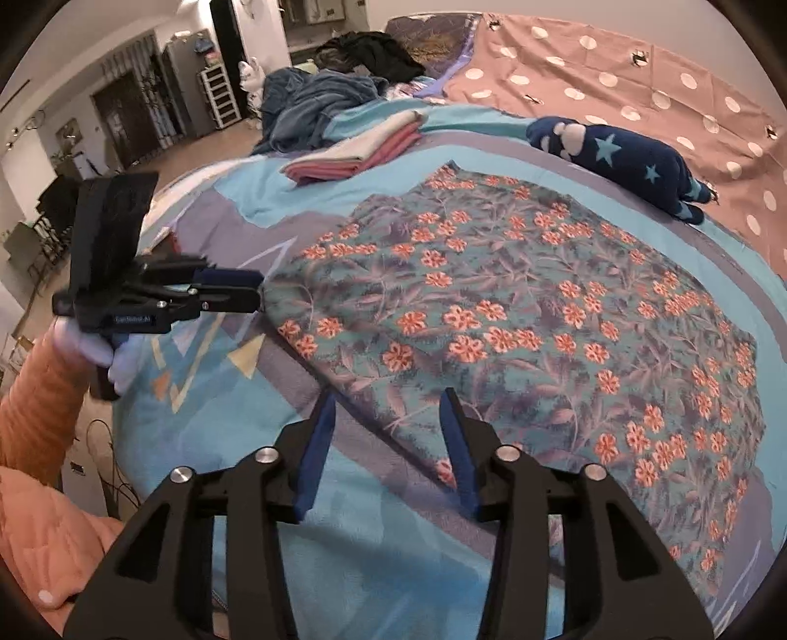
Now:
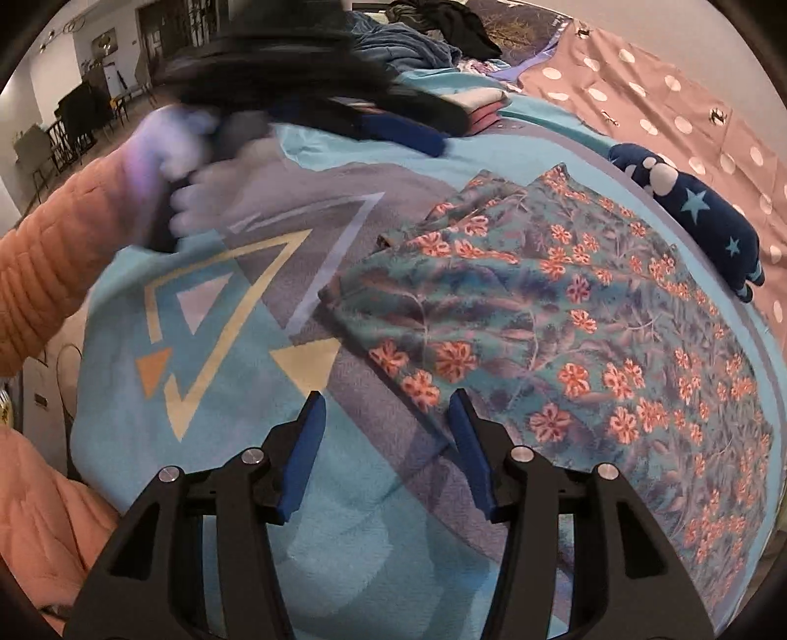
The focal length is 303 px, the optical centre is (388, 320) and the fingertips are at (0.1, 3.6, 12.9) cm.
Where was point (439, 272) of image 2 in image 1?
[315, 267]
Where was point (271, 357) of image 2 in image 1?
[227, 357]
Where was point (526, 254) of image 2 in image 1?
[390, 240]
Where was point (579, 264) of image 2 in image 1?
[438, 239]
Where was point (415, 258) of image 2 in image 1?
[300, 262]
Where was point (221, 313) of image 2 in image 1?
[198, 339]
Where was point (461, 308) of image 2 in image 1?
[331, 288]
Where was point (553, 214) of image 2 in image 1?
[424, 207]
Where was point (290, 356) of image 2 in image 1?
[237, 353]
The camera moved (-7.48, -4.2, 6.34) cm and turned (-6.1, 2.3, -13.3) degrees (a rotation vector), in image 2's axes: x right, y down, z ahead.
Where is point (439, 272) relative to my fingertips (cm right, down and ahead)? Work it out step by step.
Match in image 1: (315, 267)
Lens distortion: small
With the camera's turn undone = (315, 267) rotated by (6.1, -2.3, 13.3) degrees = (318, 215)
Disparity in x = 318 - 439 = -121 px
Pixels from centre = 318 - 388 = -70 px
Depth = (focal length × move right - pixels from centre × move ahead) / disparity = (303 × (-7.48) - (-70) × 6.34) / (-121) = (-2266.44 - (-443.8)) / (-121) = -1822.64 / (-121) = 15.1 cm
Right of the camera = (x - centre x) × depth / focal length = (439 - 388) × 15.1 / 303 = 2.5 cm
Down from the camera = (y - centre y) × depth / focal length = (272 - 320) × 15.1 / 303 = -2.4 cm
Offset = (right, down, depth) - fingertips = (2.5, -2.4, 15.1) - (0.1, 3.6, 12.9) = (2.4, -6.0, 2.2) cm
Between the fingers? no
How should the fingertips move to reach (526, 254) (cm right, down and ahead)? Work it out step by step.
Match in image 1: (390, 240)
Lens distortion: too large to triangulate
Depth ≈ 16.6 cm
Right of the camera ≈ 8.3 cm
Down from the camera ≈ -4.0 cm
Offset = (right, down, depth) - fingertips = (8.3, -4.0, 16.6) - (0.1, 3.6, 12.9) = (8.2, -7.6, 3.7) cm
Between the fingers? no
